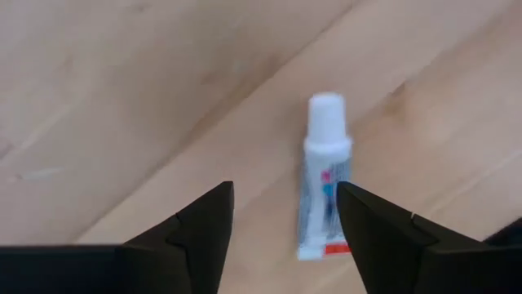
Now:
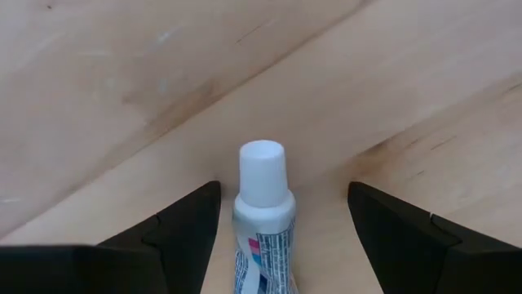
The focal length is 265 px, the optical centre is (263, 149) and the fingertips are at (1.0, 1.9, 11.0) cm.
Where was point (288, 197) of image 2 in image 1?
[346, 132]
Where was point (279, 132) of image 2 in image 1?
[329, 85]
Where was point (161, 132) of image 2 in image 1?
[236, 102]
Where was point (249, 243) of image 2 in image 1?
[320, 175]
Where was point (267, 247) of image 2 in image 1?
[336, 174]
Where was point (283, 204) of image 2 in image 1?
[343, 140]
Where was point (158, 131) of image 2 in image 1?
[234, 101]
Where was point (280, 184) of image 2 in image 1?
[340, 125]
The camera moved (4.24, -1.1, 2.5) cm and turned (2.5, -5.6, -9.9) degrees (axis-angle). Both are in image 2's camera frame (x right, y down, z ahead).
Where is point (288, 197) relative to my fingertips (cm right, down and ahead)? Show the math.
In image 1: (346, 132)
Lens distortion: small
With the camera's turn undone = (346, 132) rotated by (-2.5, 5.6, 9.9) degrees = (376, 160)
Parallax in x = 376 - 288 = 88 px
Pixels from centre = 376 - 263 = 113 px
Depth = (focal length · move right - pixels from centre · move ahead) / parallax = (265 · 4.24 - 113 · 2.5) / 88 = (1123.6 - 282.5) / 88 = 841.1 / 88 = 9.6 cm
Right of the camera = (x - centre x) · depth / focal length = (288 - 263) · 9.6 / 265 = 0.9 cm
Down from the camera = (y - centre y) · depth / focal length = (197 - 149) · 9.6 / 265 = 1.7 cm
From the fingertips = (right, down, depth) - fingertips = (0.9, 1.7, 9.6) - (1.0, 1.9, 11.0) = (-0.1, -0.2, -1.4) cm
Would closing now pinch that exact spot? yes
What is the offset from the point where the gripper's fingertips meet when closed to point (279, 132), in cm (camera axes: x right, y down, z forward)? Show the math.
In image 1: (329, 85)
Lens distortion: small
With the camera's turn undone = (329, 85) rotated by (-2.5, 5.6, 9.9) degrees = (366, 110)
Parallax in x = 366 - 279 = 87 px
Pixels from centre = 366 - 263 = 103 px
Depth = (focal length · move right - pixels from centre · move ahead) / parallax = (265 · 4.24 - 103 · 2.5) / 87 = (1123.6 - 257.5) / 87 = 866.1 / 87 = 10.0 cm
Right of the camera = (x - centre x) · depth / focal length = (279 - 263) · 10.0 / 265 = 0.6 cm
Down from the camera = (y - centre y) · depth / focal length = (132 - 149) · 10.0 / 265 = -0.6 cm
From the fingertips = (right, down, depth) - fingertips = (0.6, -0.6, 10.0) - (1.0, 1.9, 11.0) = (-0.4, -2.5, -1.0) cm
Would closing now pinch that exact spot? no
